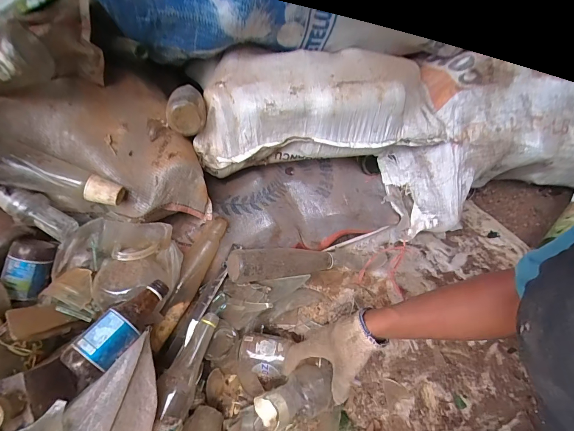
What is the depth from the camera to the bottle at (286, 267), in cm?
62.4
